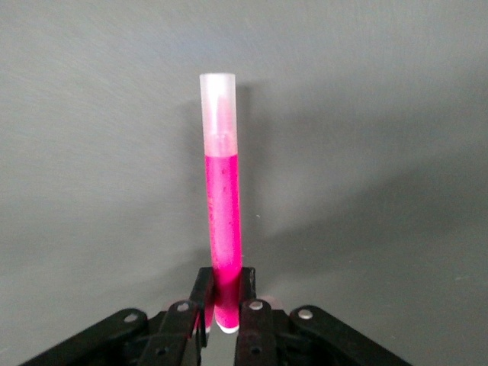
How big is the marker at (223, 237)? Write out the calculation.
True span: about 12.5 cm
Edges: (217, 73), (228, 332)
Apparent span = sqrt((228 - 217)^2 + (332 - 73)^2) = 259 px
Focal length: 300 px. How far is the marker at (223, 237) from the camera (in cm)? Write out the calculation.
Distance from the camera = focal length * true span / apparent span = 300 * 12.5 / 259 = 14.5 cm
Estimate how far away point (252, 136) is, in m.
0.168
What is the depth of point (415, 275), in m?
0.199
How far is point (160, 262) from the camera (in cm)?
18.9
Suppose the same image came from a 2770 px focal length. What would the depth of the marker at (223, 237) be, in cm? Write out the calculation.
Distance from the camera = focal length * true span / apparent span = 2770 * 12.5 / 259 = 133.7 cm
